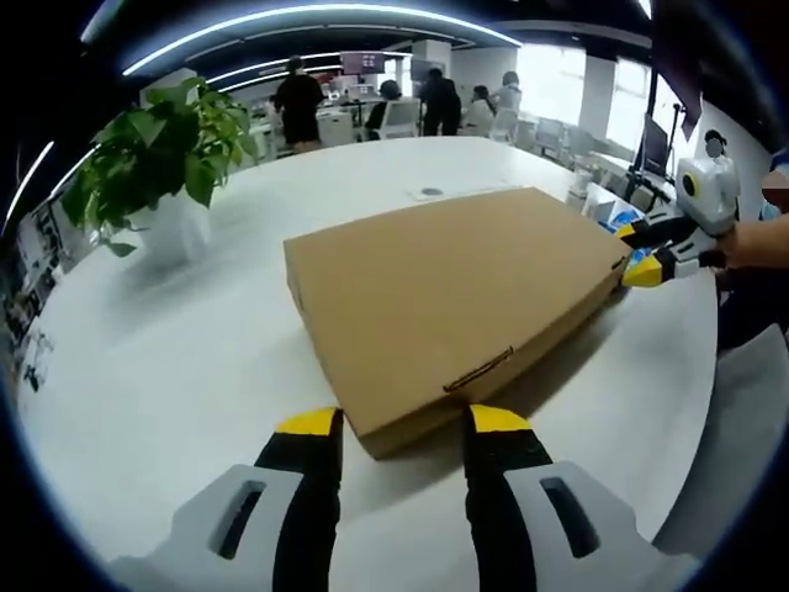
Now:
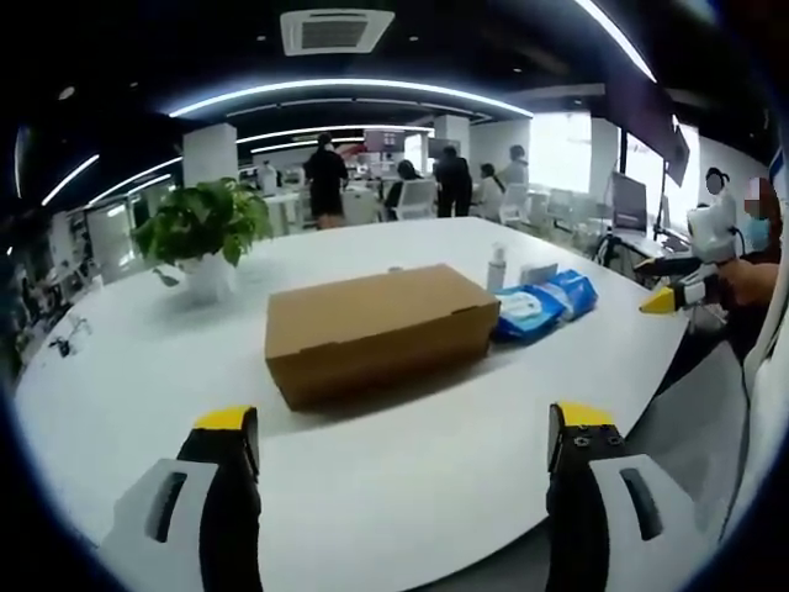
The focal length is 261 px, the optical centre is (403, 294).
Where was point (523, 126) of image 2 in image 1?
[509, 54]
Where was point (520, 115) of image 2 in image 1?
[508, 43]
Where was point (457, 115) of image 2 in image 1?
[439, 40]
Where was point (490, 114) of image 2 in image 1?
[473, 40]
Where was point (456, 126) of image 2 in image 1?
[437, 51]
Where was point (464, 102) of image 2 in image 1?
[447, 27]
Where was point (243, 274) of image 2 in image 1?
[219, 215]
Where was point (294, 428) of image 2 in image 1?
[398, 492]
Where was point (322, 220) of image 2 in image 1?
[297, 148]
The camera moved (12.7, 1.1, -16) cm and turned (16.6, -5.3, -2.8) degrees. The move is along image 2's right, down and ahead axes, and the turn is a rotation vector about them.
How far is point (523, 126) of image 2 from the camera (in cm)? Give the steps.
Same point in image 1: (509, 54)
Lens distortion: too large to triangulate
Depth ~ 457.3 cm
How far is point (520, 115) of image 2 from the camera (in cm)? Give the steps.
Same point in image 1: (508, 43)
Lens distortion: too large to triangulate
Depth ~ 444.0 cm
